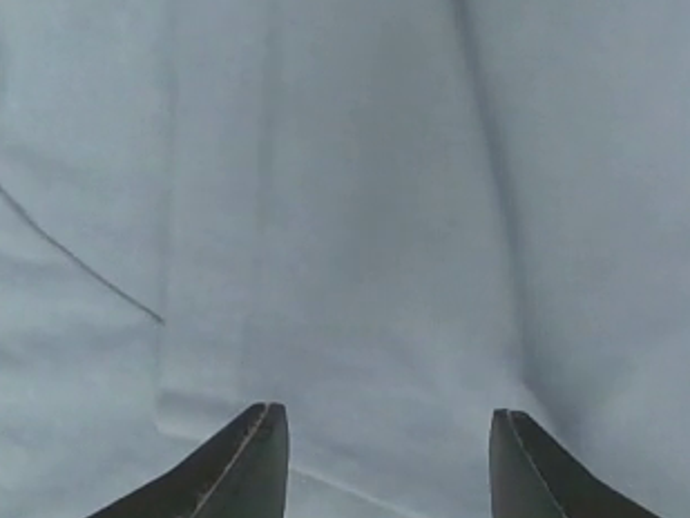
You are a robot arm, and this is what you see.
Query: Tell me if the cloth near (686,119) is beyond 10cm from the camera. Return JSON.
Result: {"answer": true}
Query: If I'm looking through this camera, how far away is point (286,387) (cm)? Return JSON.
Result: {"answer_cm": 23.6}
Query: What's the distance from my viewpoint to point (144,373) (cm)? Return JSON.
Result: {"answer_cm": 24.3}
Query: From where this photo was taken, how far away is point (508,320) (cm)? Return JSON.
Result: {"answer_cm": 22.5}
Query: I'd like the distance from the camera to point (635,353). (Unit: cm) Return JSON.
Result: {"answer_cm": 22.4}
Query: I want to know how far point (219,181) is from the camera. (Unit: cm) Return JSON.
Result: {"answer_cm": 23.3}
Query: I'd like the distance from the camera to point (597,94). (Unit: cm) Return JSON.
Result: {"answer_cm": 21.7}
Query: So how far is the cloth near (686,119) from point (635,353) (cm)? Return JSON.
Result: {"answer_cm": 6.1}
